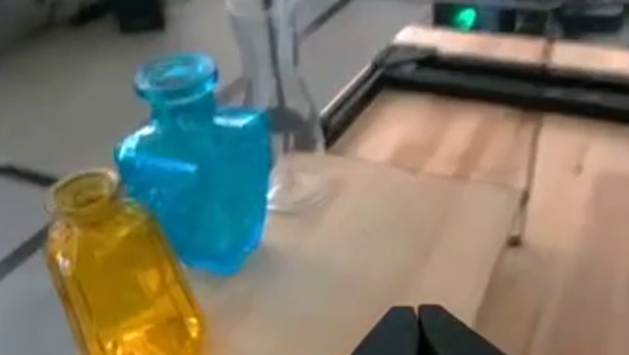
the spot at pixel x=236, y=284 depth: 383 millimeters
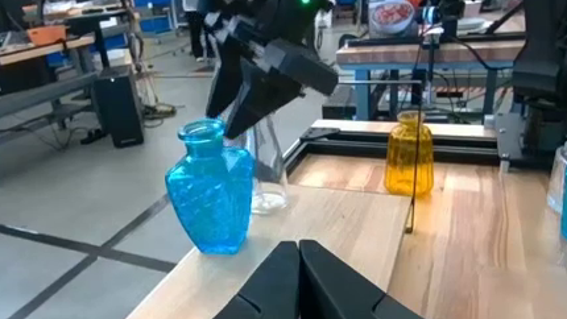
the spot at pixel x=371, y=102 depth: 1769 millimeters
